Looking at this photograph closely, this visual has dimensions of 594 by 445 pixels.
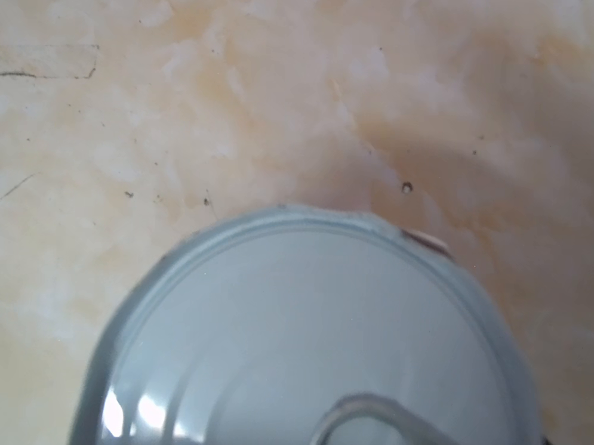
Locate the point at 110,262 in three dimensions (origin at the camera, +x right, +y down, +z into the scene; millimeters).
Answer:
(-62, 11, 139)

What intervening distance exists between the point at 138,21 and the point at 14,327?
0.11 metres

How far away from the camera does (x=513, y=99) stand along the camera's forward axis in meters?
0.12

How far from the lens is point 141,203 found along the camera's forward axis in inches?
5.44

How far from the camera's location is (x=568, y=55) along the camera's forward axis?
0.12 metres

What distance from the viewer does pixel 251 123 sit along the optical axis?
13.5 centimetres

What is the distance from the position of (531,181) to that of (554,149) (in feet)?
0.04

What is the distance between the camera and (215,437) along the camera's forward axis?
69 mm

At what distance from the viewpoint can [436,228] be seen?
0.13 meters

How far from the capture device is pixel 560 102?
12.3cm

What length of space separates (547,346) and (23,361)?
0.545ft

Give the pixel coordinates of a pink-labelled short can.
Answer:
[277,330]

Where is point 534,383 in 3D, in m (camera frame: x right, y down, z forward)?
(0.069, 0.043, 0.121)

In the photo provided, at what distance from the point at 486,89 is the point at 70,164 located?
0.14m

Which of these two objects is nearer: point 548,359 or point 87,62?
point 548,359

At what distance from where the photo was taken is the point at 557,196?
12.2 cm
